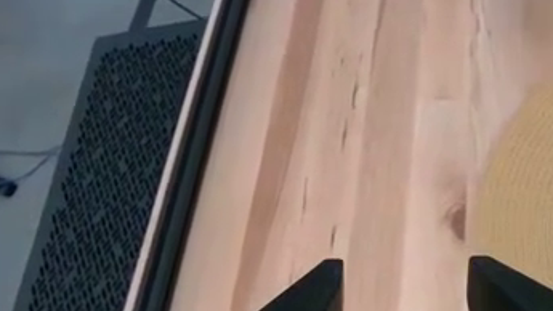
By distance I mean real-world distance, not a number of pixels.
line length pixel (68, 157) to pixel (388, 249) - 64.3 centimetres
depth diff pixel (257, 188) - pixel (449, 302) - 10.7 centimetres
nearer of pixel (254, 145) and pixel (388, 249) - pixel (388, 249)
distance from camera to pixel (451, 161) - 39.1 centimetres
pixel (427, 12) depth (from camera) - 47.2 centimetres
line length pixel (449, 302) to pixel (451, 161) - 11.1 centimetres
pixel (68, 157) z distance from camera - 87.4 centimetres
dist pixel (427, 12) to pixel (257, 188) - 22.4 centimetres
